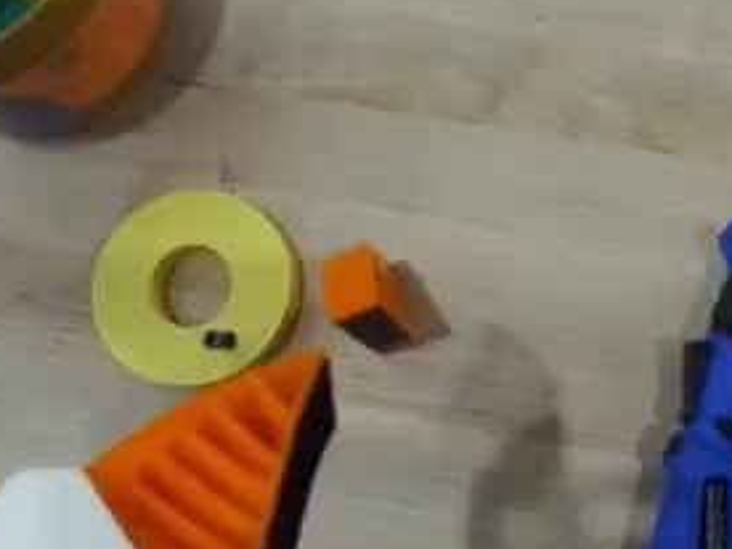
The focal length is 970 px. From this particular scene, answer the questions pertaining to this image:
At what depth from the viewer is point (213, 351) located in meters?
0.437

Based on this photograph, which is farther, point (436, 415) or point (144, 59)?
point (144, 59)

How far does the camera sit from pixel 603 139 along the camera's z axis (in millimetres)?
437

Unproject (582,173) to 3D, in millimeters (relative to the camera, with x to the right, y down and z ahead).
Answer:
(98, -46, 436)

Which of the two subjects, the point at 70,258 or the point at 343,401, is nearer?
the point at 343,401

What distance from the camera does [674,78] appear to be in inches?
17.16

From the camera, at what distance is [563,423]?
0.414m

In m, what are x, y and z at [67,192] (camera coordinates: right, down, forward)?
(-0.136, -0.038, 0.485)

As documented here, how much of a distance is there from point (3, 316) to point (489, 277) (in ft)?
0.733

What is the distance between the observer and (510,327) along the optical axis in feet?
1.403

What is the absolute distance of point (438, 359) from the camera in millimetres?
431

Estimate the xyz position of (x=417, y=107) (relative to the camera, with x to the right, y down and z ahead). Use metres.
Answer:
(0.025, -0.078, 0.459)

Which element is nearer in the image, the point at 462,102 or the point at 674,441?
the point at 674,441

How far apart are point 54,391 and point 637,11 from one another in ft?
1.047

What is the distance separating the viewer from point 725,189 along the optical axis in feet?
1.379

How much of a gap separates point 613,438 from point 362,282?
134 mm

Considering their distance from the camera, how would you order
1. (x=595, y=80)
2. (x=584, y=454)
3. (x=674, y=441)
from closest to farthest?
(x=674, y=441) < (x=584, y=454) < (x=595, y=80)

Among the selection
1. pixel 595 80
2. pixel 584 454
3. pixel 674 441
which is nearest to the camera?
pixel 674 441

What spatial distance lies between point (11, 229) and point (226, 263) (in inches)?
4.16

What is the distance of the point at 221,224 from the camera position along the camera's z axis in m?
0.449

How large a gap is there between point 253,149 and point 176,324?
8.9 cm

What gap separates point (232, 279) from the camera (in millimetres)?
441

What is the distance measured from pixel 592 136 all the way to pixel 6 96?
249mm
